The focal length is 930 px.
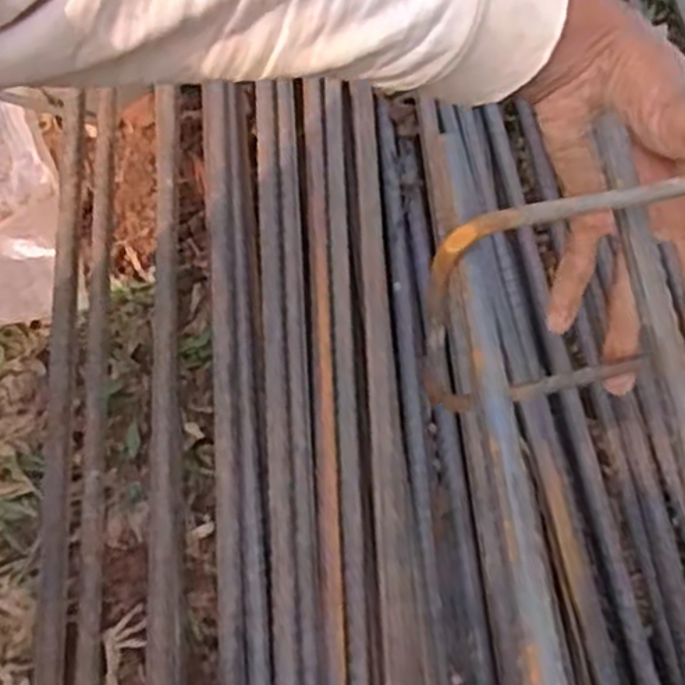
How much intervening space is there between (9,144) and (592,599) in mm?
532

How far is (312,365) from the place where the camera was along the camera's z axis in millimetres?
573

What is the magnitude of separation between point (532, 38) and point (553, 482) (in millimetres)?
280

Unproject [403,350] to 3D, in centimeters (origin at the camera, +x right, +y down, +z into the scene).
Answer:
(3.9, 0.2, 60.6)

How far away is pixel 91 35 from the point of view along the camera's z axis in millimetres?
299

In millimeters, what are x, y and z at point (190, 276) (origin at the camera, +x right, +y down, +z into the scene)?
(-110, -50, 669)

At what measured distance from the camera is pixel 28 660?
0.545 m

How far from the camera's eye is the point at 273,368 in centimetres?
57.5

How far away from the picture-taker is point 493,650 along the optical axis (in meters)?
0.524

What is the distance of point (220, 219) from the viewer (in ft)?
1.994

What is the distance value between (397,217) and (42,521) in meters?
0.296

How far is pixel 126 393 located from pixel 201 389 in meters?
0.049

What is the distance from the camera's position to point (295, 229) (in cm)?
60.5

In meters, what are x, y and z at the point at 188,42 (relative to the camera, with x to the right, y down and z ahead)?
(-0.056, -0.110, 0.327)

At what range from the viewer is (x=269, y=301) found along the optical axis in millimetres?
592

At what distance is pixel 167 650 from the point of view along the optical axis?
0.522m
